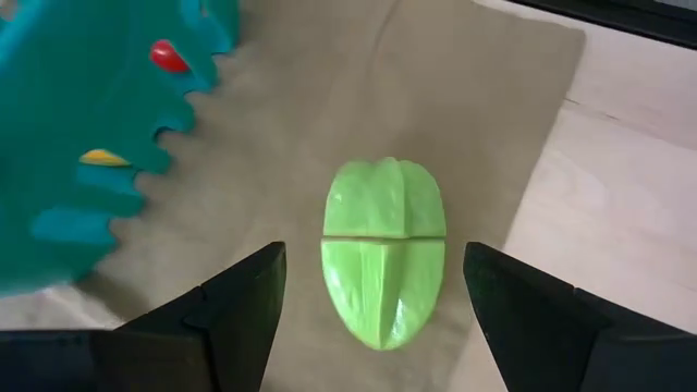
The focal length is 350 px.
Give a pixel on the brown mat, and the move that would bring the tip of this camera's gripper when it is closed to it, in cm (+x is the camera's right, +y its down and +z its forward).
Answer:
[437,109], offset (3.5, -6.6, 7.3)

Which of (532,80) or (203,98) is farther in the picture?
(203,98)

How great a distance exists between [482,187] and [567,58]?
83mm

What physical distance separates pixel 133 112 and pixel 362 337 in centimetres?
13.1

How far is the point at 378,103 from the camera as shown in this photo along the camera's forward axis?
188 mm

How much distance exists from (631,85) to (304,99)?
16.6cm

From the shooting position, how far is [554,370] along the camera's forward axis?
2.68 inches

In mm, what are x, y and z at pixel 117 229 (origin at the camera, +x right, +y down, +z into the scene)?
(-127, 16, 190)

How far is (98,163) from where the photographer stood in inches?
7.40

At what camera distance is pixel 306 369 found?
0.16 metres

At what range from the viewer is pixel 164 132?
20.0 cm

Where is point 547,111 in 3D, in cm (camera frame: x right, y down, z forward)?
(9.8, -4.4, 17.5)

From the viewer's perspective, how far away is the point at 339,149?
0.18 metres

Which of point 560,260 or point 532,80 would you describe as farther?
point 532,80

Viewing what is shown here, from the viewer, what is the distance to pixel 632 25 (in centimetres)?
18.0

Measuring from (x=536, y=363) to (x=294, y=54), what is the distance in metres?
0.19

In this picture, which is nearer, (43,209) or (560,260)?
(43,209)

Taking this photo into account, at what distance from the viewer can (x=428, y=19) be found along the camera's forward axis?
0.20m
